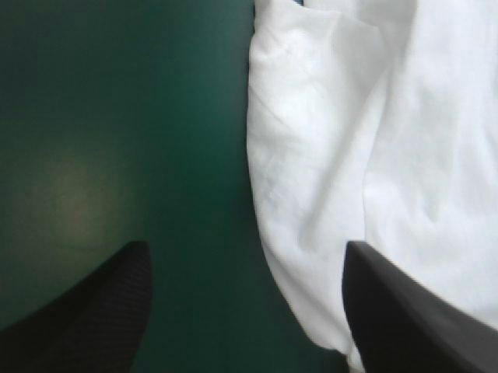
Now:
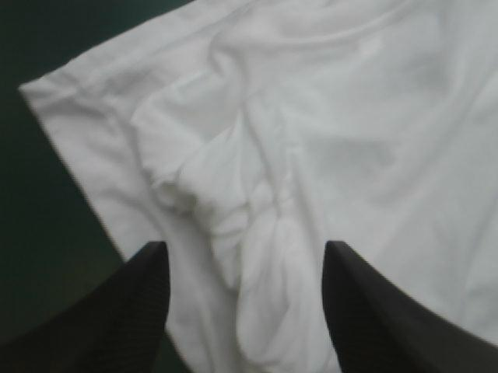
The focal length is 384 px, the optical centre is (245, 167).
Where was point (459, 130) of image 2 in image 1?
out of view
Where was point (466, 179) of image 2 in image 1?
out of view
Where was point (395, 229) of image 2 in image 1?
out of view
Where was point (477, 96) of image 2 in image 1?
out of view
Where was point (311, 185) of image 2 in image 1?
out of view
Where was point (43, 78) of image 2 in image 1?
out of view
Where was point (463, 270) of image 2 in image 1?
out of view
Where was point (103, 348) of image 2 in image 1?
on the gripper
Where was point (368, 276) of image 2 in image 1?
on the gripper
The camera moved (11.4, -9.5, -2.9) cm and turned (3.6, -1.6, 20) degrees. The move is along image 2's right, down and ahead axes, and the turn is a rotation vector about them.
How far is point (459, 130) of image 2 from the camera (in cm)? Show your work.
In image 1: out of view, so can't triangulate
Estimated depth ≈ 24.4 cm
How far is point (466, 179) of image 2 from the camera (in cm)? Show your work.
In image 1: out of view, so can't triangulate
Estimated depth ≈ 24.4 cm
